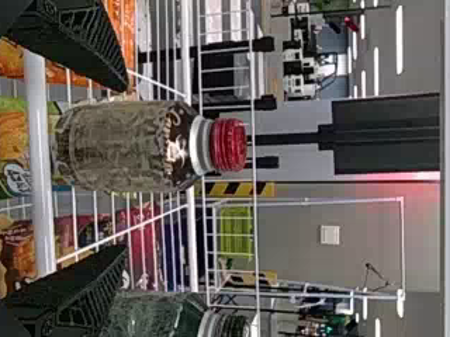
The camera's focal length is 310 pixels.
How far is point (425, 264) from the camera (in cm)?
190.9
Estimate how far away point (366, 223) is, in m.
1.92
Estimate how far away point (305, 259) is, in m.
2.02
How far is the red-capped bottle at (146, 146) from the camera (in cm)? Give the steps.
Actual size ≈ 13.1 cm
Edges: (52, 146), (245, 146)
Apparent size = 245 - 52 = 193 px
Depth = focal length × actual size / apparent size = 310 × 13.1 / 193 = 21.0 cm
